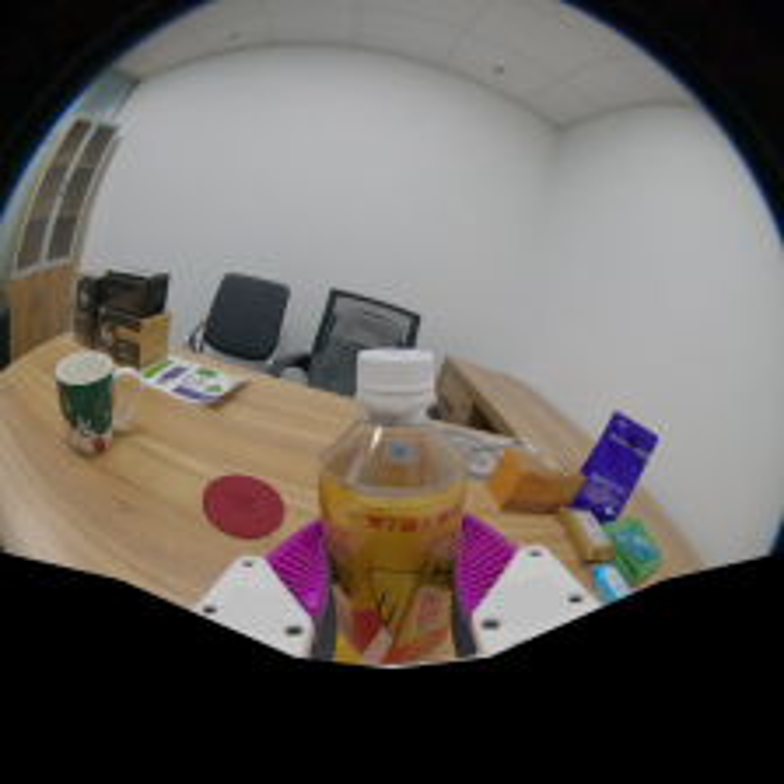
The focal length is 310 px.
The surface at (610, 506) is 1.5 inches above the tabletop.
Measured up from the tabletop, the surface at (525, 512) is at 0.0 inches.
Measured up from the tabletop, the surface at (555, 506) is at 0.6 inches.
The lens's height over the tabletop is 9.4 inches.
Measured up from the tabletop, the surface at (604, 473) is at 3.4 inches.
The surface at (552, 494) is 1.5 inches above the tabletop.
